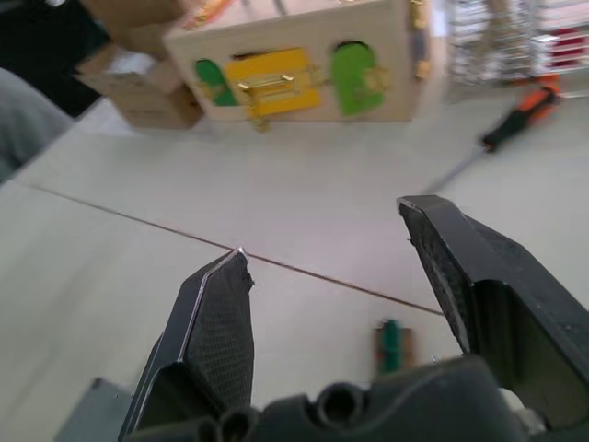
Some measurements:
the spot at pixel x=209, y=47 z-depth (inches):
16.0
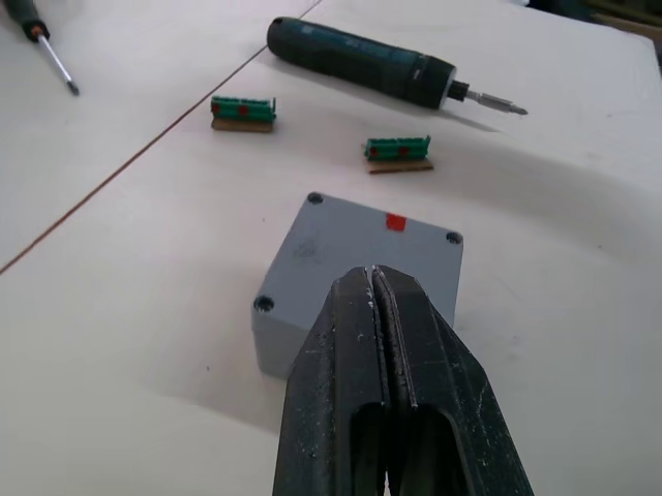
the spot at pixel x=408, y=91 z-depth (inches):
13.7
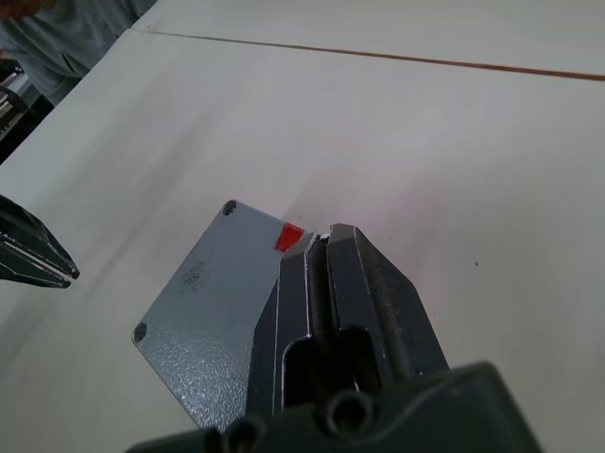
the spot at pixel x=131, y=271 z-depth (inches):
8.4
